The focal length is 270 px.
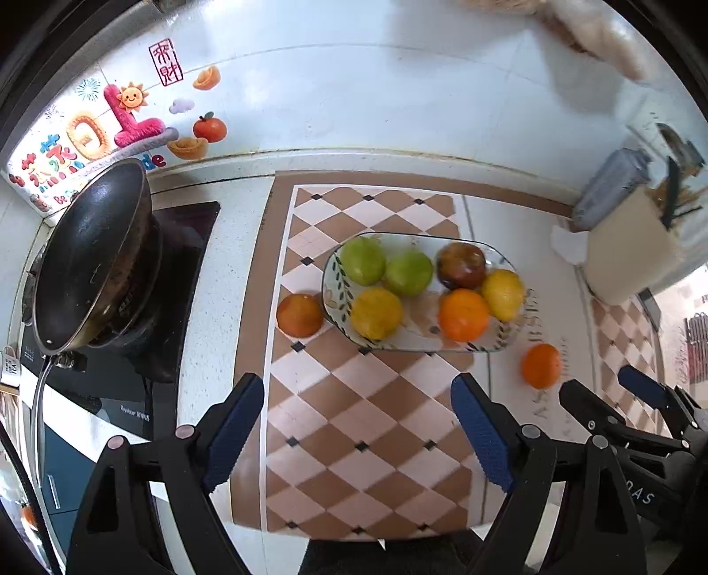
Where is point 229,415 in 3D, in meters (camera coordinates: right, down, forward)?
(-0.044, 0.041, 0.082)

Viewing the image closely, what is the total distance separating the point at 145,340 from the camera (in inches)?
12.62

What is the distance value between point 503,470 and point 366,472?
26.9 centimetres

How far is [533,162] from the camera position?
372 millimetres

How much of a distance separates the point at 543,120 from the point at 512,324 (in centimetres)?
33.1

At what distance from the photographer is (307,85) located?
281 mm

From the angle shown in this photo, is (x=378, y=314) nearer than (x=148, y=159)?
Yes

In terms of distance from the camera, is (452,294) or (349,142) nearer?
(452,294)

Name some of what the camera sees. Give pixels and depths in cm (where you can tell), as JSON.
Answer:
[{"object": "black wok", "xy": [89, 256]}, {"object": "patterned oval plate", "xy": [336, 274], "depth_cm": 34.6}, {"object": "dark cooktop", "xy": [177, 282], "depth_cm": 35.5}, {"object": "dark orange fruit", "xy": [300, 316], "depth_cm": 29.5}]

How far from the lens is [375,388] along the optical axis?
0.315 m

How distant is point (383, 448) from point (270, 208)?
38.6 centimetres

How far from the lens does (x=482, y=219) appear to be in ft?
1.335

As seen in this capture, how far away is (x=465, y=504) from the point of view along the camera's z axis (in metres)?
0.258

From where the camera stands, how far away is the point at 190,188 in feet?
1.412

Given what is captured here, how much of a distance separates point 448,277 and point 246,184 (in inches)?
14.74

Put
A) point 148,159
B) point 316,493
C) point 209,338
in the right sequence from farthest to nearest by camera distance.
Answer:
point 148,159 > point 209,338 > point 316,493

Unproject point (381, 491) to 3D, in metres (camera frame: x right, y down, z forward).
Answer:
(0.031, 0.232, 0.269)

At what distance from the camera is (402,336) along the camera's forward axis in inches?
12.73
